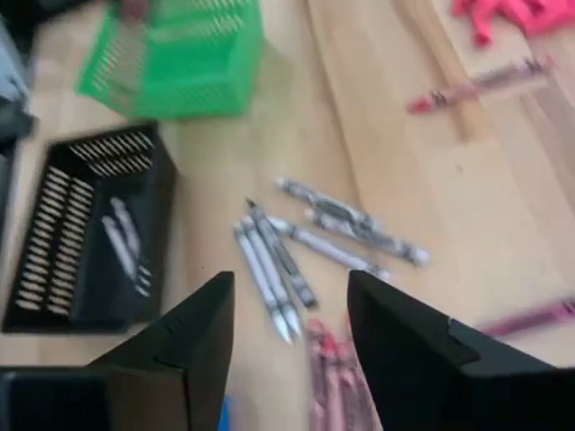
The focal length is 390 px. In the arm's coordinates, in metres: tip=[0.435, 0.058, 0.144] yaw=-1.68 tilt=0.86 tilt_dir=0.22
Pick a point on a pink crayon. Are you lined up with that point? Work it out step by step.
Pink crayon: at (574, 307)
Going straight down, the gripper lands at: (361, 346)
Error right in the picture ≈ 0.113 m
Error up in the picture ≈ 0.015 m
Picture right, in the arm's axes = (cos(yaw), sin(yaw)) = (cos(-1.68), sin(-1.68)) = (-0.109, -0.994)
Picture up, in the arm's axes = (-sin(yaw), cos(yaw)) = (0.994, -0.109)
Move = error right × picture right + error up × picture up = 0.113 × (-0.109, -0.994) + 0.015 × (0.994, -0.109) = (0.003, -0.114) m
Target = tip + move = (0.435, 0.058) + (0.003, -0.114) = (0.438, -0.056) m
Length of the move = √(0.003² + (-0.114)²) = 0.114 m
Lined up (within 0.02 m)? 0.114 ≥ 0.02, so no
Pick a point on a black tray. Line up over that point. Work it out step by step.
Black tray: at (73, 292)
Going straight down, the gripper lands at: (361, 346)
Error right in the picture ≈ -0.224 m
Error up in the picture ≈ 0.050 m
Picture right, in the arm's axes = (cos(yaw), sin(yaw)) = (cos(-1.68), sin(-1.68)) = (-0.109, -0.994)
Picture up, in the arm's axes = (-sin(yaw), cos(yaw)) = (0.994, -0.109)
Move = error right × picture right + error up × picture up = -0.224 × (-0.109, -0.994) + 0.050 × (0.994, -0.109) = (0.074, 0.217) m
Target = tip + move = (0.435, 0.058) + (0.074, 0.217) = (0.509, 0.275) m
Length of the move = √(0.074² + 0.217²) = 0.229 m
Lined up to begin with (within 0.02 m)? 0.229 ≥ 0.02, so no
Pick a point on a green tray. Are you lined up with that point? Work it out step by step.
Green tray: at (171, 65)
Going straight down, the gripper lands at: (361, 346)
Error right in the picture ≈ -0.152 m
Error up in the picture ≈ 0.271 m
Picture right, in the arm's axes = (cos(yaw), sin(yaw)) = (cos(-1.68), sin(-1.68)) = (-0.109, -0.994)
Picture up, in the arm's axes = (-sin(yaw), cos(yaw)) = (0.994, -0.109)
Move = error right × picture right + error up × picture up = -0.152 × (-0.109, -0.994) + 0.271 × (0.994, -0.109) = (0.286, 0.122) m
Target = tip + move = (0.435, 0.058) + (0.286, 0.122) = (0.721, 0.180) m
Length of the move = √(0.286² + 0.122²) = 0.311 m
Lined up (within 0.02 m)? 0.311 ≥ 0.02, so no
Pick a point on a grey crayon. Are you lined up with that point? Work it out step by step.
Grey crayon: at (256, 213)
Going straight down, the gripper lands at: (361, 346)
Error right in the picture ≈ -0.064 m
Error up in the picture ≈ 0.096 m
Picture right, in the arm's axes = (cos(yaw), sin(yaw)) = (cos(-1.68), sin(-1.68)) = (-0.109, -0.994)
Picture up, in the arm's axes = (-sin(yaw), cos(yaw)) = (0.994, -0.109)
Move = error right × picture right + error up × picture up = -0.064 × (-0.109, -0.994) + 0.096 × (0.994, -0.109) = (0.102, 0.053) m
Target = tip + move = (0.435, 0.058) + (0.102, 0.053) = (0.537, 0.111) m
Length of the move = √(0.102² + 0.053²) = 0.115 m
Lined up (within 0.02 m)? 0.115 ≥ 0.02, so no
